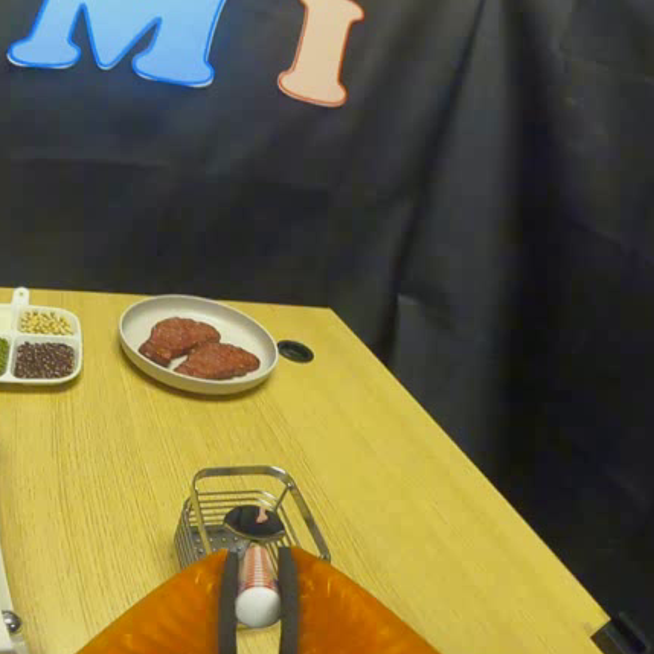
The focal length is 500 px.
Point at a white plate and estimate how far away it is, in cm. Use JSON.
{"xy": [156, 308], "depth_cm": 62.3}
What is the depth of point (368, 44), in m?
0.79
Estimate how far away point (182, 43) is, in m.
0.64
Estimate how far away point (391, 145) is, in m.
0.94
